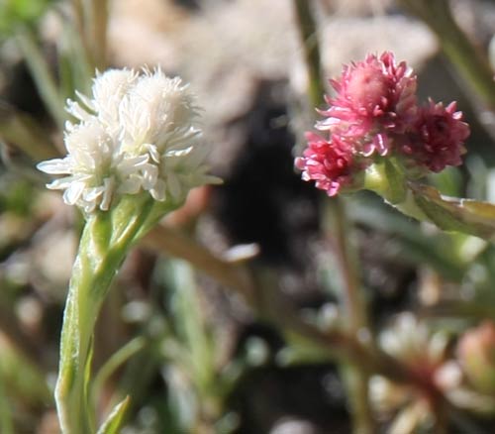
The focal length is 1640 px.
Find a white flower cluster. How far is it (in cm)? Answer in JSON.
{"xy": [131, 142], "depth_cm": 12.2}
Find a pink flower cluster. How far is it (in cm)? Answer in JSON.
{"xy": [380, 127], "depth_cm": 12.0}
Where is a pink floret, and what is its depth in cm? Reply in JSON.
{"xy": [371, 103], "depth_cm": 11.9}
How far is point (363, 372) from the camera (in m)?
0.181
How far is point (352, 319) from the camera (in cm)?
18.2
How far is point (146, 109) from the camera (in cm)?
12.1
